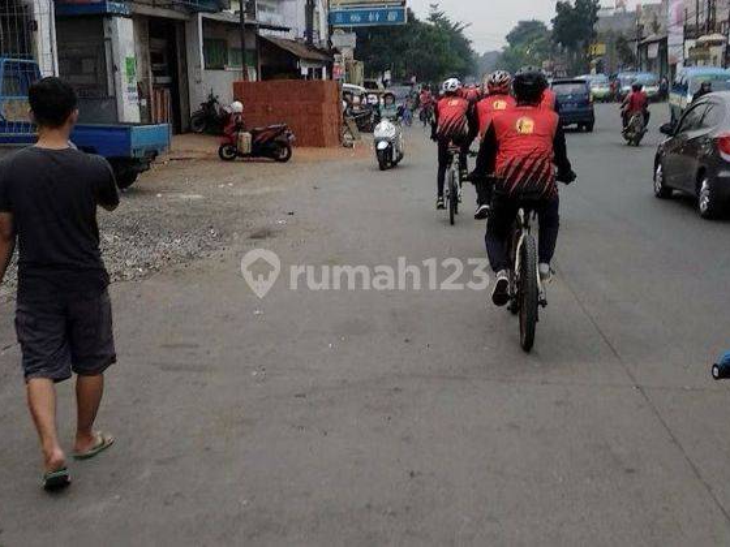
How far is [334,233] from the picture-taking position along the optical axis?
10734 millimetres

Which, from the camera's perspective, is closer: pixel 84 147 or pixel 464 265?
pixel 464 265

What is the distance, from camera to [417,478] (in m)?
3.98

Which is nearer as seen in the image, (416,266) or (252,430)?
(252,430)

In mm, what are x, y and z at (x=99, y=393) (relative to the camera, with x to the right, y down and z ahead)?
(-1194, 543, 4215)

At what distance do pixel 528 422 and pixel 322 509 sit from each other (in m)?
1.40

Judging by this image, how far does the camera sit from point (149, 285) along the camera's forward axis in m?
8.09

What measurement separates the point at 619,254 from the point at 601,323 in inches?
110

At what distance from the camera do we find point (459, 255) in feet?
30.4

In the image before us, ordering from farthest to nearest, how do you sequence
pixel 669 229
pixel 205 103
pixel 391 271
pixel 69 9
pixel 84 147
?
pixel 205 103
pixel 69 9
pixel 84 147
pixel 669 229
pixel 391 271

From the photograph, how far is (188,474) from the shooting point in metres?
4.07

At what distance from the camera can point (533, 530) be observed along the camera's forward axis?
3.48 m

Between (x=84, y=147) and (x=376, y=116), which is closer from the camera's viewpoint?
(x=84, y=147)

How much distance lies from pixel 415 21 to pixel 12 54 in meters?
59.1

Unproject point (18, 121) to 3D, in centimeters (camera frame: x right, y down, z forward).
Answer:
(-506, -222, 1368)

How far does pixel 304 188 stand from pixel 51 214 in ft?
39.0

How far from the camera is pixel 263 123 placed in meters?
25.0

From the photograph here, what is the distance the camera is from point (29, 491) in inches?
155

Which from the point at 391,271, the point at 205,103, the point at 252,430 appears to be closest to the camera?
the point at 252,430

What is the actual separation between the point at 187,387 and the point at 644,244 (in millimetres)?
6010

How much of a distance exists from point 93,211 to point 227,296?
11.9 feet

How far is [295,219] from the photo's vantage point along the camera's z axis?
11977 mm

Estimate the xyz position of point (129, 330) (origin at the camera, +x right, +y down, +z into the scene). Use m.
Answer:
(-1.66, 0.40, 6.61)
